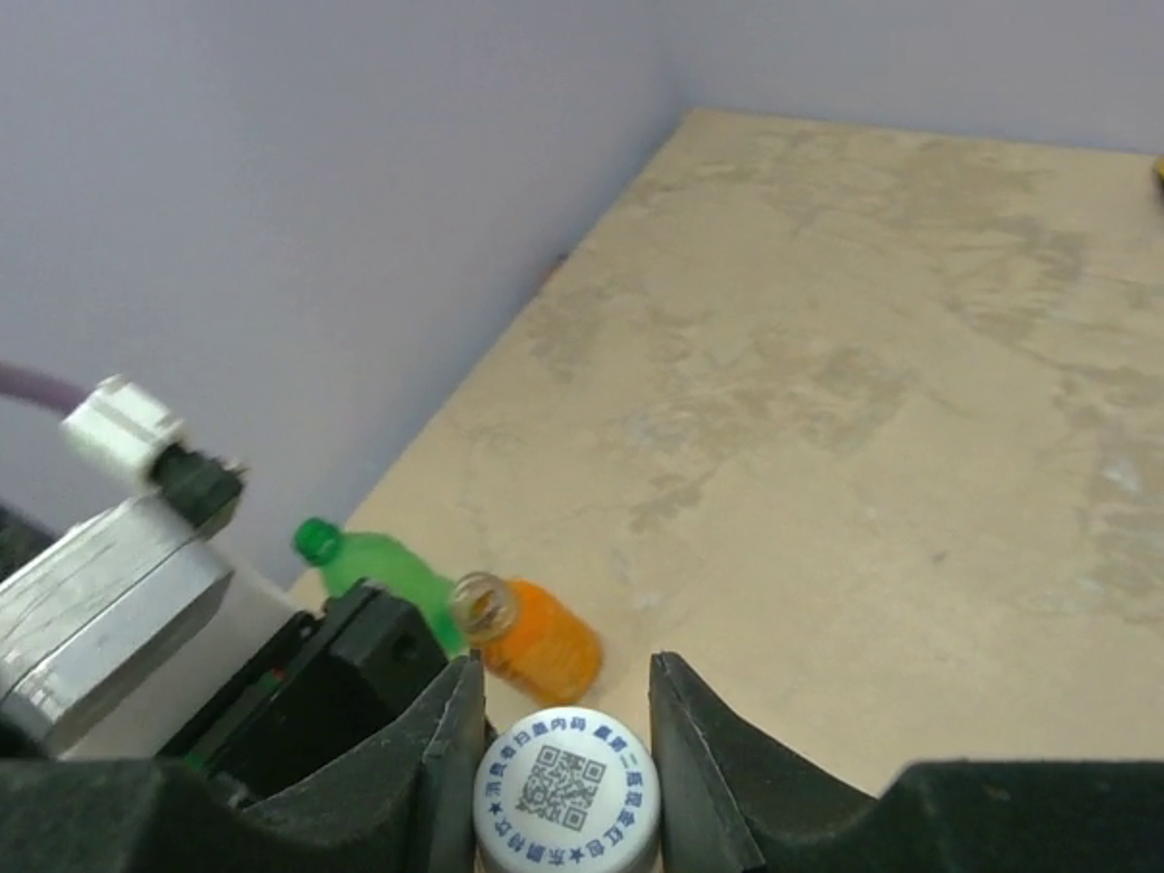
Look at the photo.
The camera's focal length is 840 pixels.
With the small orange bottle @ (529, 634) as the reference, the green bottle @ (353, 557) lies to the left in the picture.
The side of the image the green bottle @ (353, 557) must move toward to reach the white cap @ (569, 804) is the right.
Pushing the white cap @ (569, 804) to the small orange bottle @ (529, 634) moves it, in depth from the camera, farther
